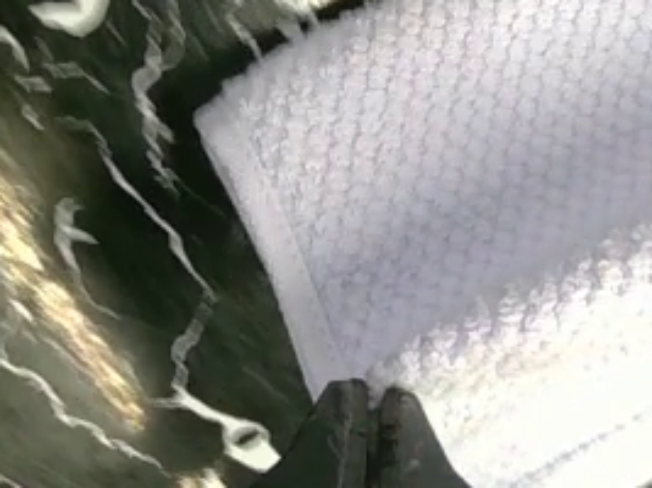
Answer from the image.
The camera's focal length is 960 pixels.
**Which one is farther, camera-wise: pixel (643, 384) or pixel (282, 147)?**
Pixel (643, 384)

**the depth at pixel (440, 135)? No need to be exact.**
202 mm

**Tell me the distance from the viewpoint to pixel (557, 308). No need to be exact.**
170 mm

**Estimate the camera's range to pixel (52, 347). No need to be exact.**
217 mm

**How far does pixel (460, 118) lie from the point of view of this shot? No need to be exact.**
202 mm

